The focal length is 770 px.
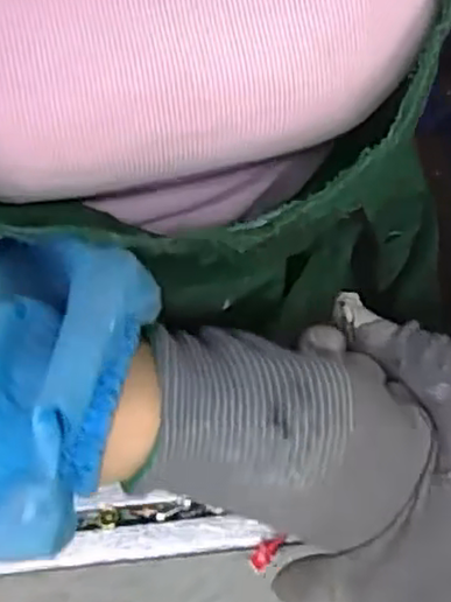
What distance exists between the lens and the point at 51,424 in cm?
21.1

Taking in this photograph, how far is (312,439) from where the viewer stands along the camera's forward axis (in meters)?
0.233

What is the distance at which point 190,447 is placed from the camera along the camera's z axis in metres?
0.230

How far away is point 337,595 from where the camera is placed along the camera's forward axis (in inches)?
10.08

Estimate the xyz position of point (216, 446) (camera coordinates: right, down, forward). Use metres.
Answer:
(-0.003, 0.042, 0.231)

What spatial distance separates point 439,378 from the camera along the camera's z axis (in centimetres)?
27.3

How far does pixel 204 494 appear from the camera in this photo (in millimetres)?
240

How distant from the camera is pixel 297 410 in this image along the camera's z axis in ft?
0.768

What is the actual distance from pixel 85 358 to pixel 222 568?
0.199m

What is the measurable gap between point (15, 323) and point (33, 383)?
1.9cm

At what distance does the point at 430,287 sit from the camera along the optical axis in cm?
50.8

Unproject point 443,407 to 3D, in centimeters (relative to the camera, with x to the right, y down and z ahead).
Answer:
(7.5, 3.6, 26.6)

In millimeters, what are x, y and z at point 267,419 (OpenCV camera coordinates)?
(13, 35, 233)

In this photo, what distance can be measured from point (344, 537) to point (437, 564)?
0.098 ft

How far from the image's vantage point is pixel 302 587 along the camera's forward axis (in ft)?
0.870
